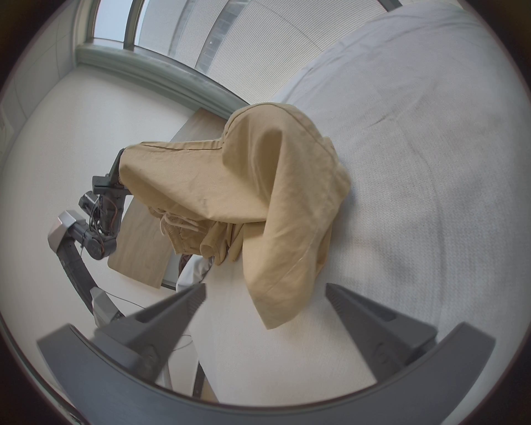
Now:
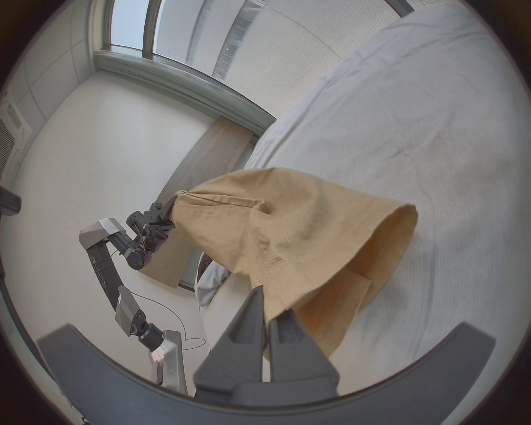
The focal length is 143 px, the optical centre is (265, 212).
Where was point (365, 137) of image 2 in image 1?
[347, 110]
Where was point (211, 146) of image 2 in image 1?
[191, 139]
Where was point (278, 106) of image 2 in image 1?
[260, 98]
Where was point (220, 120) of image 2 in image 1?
[200, 112]
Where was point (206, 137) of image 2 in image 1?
[186, 129]
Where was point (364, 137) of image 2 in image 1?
[346, 111]
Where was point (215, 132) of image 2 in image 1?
[195, 124]
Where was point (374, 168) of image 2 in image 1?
[358, 135]
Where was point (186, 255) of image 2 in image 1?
[167, 252]
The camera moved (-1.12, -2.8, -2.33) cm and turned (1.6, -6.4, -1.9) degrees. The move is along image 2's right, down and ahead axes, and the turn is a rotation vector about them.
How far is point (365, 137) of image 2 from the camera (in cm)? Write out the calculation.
Same point in image 1: (347, 110)
Lens distortion: too large to triangulate
Depth by eye ~ 18.8 cm
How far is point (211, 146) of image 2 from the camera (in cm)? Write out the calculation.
Same point in image 1: (191, 139)
Lens distortion: too large to triangulate
Depth by eye ~ 112.0 cm
